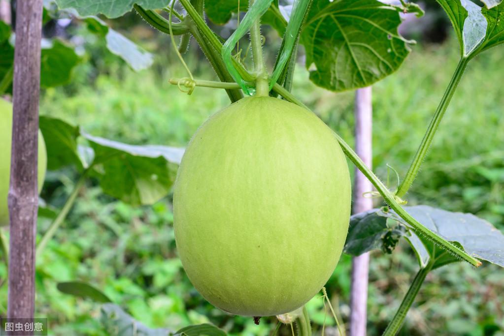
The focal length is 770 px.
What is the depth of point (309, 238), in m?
0.499
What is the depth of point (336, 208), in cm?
51.0
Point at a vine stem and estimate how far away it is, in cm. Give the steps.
Position in the image: (386, 192)
Edge pixels: (275, 85), (477, 266)
Span in the image = √((477 - 275)² + (266 - 85)²) = 271 px
Real span ≈ 19.5 cm
Depth = focal length × real span / span in the image = 770 × 19.5 / 271 = 55.4 cm
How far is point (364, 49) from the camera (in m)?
0.718
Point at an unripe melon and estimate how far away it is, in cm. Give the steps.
Position in the image: (261, 206)
Edge pixels: (250, 315), (271, 98)
Span in the image = √((271 - 250)² + (315 - 98)²) = 218 px
Real span ≈ 14.3 cm
Depth = focal length × real span / span in the image = 770 × 14.3 / 218 = 50.5 cm
